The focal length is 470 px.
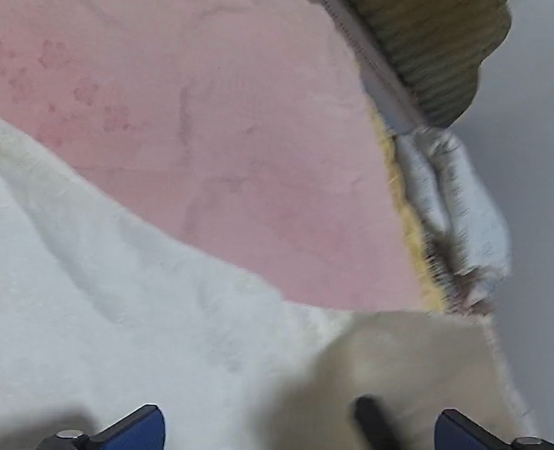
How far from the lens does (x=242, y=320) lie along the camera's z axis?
0.260 metres

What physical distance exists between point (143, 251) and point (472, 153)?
2238mm

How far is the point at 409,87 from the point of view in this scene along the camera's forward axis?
1.971 m

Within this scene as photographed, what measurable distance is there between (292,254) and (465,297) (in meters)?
0.815

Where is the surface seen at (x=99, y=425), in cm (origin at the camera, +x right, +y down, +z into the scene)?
(-7.1, 7.5, 16.2)

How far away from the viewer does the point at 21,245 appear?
15.8cm

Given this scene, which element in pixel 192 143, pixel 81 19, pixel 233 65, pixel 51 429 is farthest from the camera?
pixel 233 65

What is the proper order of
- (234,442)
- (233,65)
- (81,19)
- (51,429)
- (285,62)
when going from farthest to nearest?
(285,62), (233,65), (81,19), (234,442), (51,429)

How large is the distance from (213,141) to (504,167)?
205.7 cm

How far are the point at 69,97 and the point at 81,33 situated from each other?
0.181 ft

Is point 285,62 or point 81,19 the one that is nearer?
point 81,19

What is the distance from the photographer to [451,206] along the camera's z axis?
3.307 feet

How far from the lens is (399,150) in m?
1.088

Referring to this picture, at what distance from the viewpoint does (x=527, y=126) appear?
6.707 feet

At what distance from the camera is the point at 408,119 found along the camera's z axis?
1.779 metres

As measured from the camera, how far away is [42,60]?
0.727 ft

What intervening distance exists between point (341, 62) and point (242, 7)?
33.6 centimetres

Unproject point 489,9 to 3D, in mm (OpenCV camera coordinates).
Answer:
(821, -901, 1620)

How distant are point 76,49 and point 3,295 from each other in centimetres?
16.4

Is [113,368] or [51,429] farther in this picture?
[113,368]

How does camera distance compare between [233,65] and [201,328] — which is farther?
[233,65]

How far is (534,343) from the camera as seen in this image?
1722 millimetres

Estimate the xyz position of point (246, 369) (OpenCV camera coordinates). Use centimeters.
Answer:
(-1.7, 7.9, 25.1)
